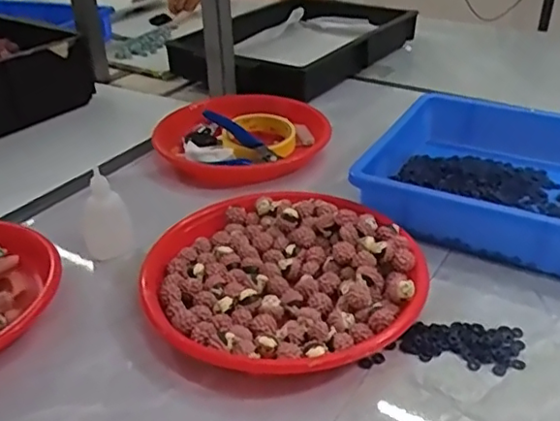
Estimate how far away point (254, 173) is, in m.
0.743
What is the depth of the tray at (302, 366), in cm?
51.1
